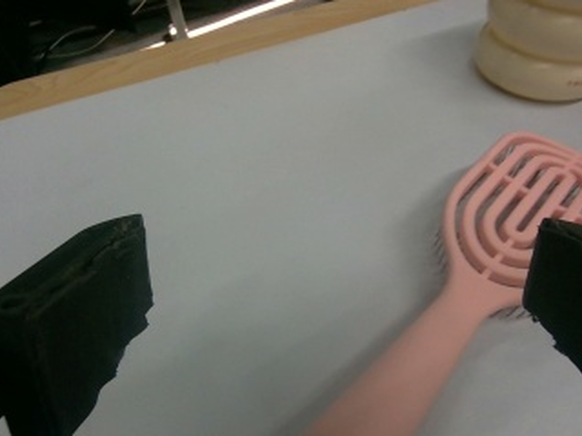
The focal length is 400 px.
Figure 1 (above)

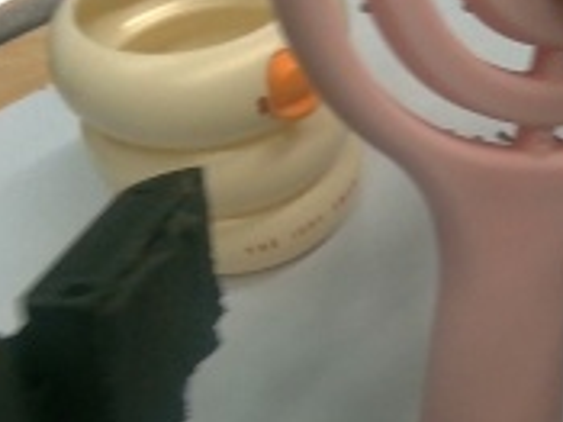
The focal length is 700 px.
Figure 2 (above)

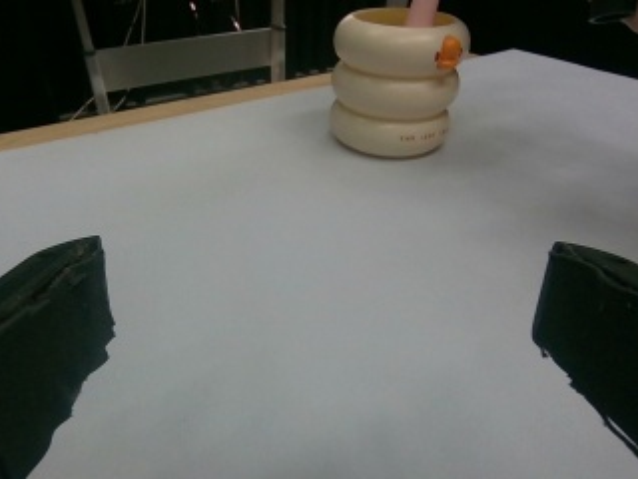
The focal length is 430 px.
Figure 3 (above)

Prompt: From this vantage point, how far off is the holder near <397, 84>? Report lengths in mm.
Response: 326 mm

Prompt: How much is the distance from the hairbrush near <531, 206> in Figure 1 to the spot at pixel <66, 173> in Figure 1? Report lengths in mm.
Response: 282 mm

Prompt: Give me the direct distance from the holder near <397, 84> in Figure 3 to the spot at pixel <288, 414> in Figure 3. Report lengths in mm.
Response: 248 mm

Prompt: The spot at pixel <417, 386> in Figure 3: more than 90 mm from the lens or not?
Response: Yes

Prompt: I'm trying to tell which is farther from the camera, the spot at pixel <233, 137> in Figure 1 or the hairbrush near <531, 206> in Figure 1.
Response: The spot at pixel <233, 137> in Figure 1

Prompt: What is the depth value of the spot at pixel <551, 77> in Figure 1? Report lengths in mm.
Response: 272 mm

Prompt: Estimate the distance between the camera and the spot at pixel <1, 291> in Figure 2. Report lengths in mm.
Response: 292 mm

